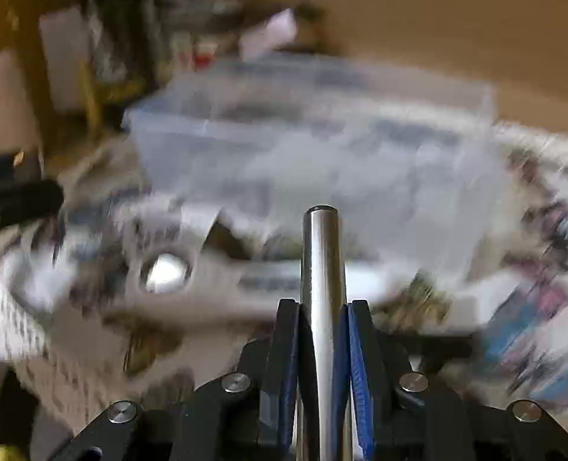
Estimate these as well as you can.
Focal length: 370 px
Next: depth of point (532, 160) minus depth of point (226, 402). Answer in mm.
The depth gap between point (226, 402) and the farther point (532, 160) is 223 millimeters.
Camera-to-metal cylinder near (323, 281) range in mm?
Along the camera's viewing axis, the metal cylinder near (323, 281) is 119 millimeters out.
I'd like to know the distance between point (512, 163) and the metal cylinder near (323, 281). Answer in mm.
Taking depth into account, point (512, 163) and the metal cylinder near (323, 281) are 277 millimeters apart.
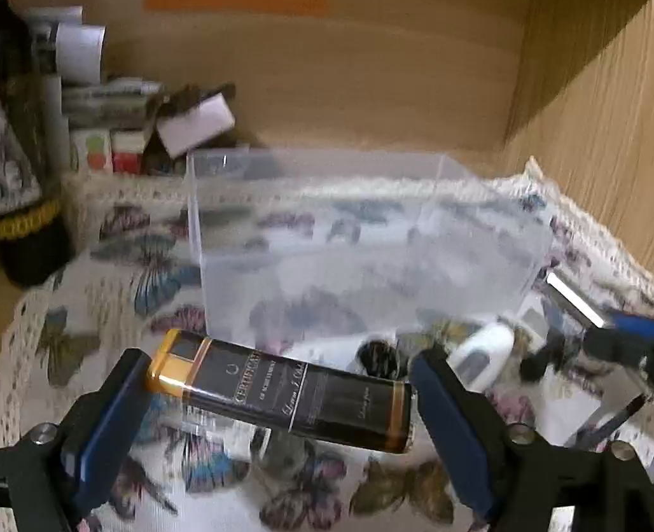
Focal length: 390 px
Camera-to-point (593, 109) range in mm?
Along the camera's viewing axis, point (593, 109) is 389 millimeters out.
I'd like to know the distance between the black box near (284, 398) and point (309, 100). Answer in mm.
Taking depth into account, the black box near (284, 398) and point (309, 100) are 409 millimeters apart.
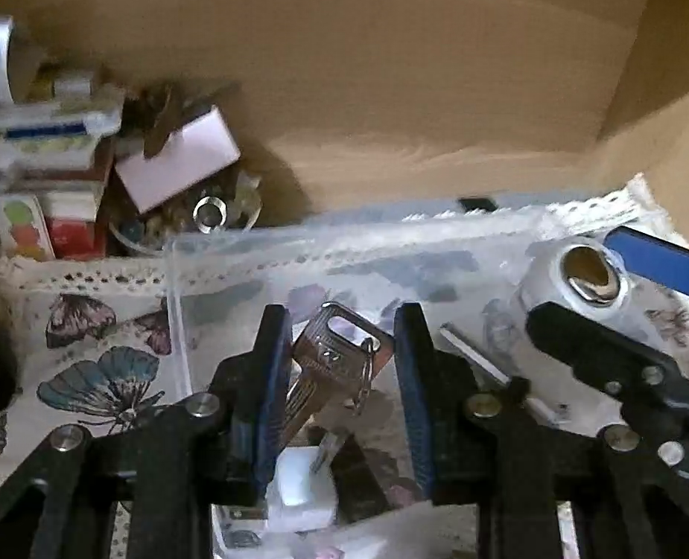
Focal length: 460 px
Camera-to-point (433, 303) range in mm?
Along the camera's viewing axis, point (433, 303) is 325 millimeters out.
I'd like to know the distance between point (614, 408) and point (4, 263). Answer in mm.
Taking depth into account, point (614, 408) and point (4, 263) are 392 millimeters apart.
